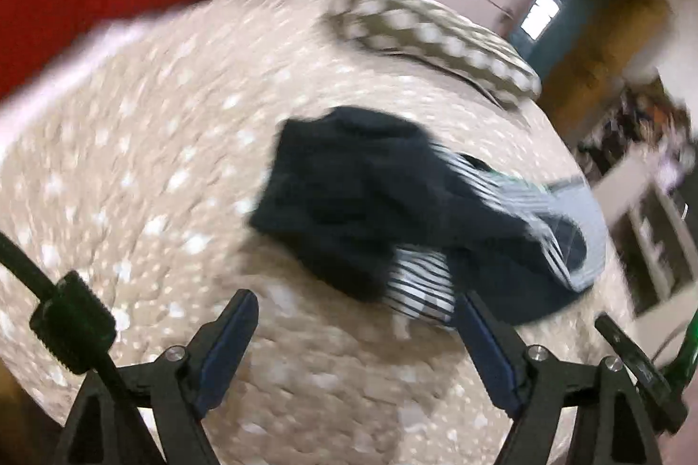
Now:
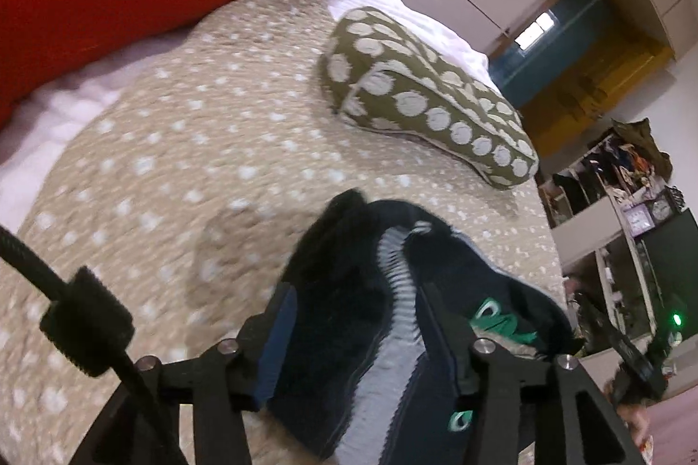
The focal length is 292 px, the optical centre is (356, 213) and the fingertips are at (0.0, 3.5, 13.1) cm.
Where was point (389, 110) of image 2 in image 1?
[383, 26]
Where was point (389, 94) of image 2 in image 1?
[380, 12]
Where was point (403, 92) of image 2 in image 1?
[392, 10]
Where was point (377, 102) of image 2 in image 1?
[372, 21]
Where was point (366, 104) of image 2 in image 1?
[364, 24]
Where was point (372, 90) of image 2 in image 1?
[367, 12]
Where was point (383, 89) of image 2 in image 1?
[374, 10]
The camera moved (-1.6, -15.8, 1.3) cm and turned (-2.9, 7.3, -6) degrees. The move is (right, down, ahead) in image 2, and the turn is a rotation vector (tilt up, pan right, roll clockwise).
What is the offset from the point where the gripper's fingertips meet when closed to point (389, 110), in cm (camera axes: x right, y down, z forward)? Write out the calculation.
Same point in image 1: (383, 26)
Lens distortion: too large to triangulate
Depth by eye: about 33.0 cm
Right of the camera: about 3.8 cm
Down from the camera: about -12.2 cm
Offset = (right, down, depth) - fingertips = (3.8, -12.2, 33.0) - (0.0, 3.5, 13.1) = (3.8, -15.7, 19.9) cm
Between the fingers? no
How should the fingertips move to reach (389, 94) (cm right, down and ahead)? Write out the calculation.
Same point in image 1: (380, 12)
Lens distortion: too large to triangulate
Depth by eye: about 31.7 cm
Right of the camera: about 3.7 cm
Down from the camera: about -13.7 cm
Offset = (right, down, depth) - fingertips = (3.7, -13.7, 31.7) - (0.0, 3.5, 13.1) = (3.7, -17.2, 18.6) cm
Between the fingers? no
